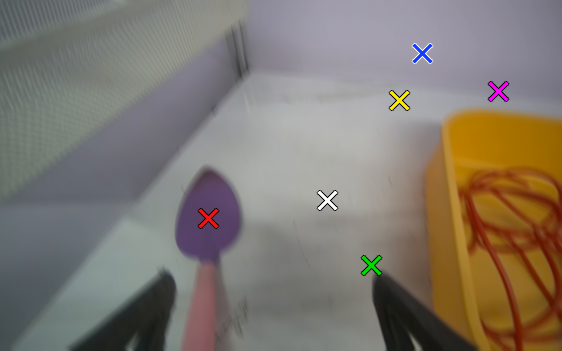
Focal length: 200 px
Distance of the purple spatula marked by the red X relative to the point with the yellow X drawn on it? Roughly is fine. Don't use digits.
three hundred forty-nine millimetres
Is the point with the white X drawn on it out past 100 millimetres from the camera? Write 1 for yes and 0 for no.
1
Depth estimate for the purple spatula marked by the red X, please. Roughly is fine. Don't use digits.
two hundred twenty-four millimetres
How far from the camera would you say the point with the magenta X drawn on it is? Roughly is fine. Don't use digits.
three hundred forty-five millimetres
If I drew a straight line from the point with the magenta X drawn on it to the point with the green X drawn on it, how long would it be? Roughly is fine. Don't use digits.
four hundred one millimetres
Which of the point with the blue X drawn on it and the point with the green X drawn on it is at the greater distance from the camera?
the point with the blue X drawn on it
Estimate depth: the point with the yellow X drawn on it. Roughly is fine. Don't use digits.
three hundred thirty-seven millimetres
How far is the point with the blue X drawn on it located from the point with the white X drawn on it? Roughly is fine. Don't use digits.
three hundred twenty-three millimetres
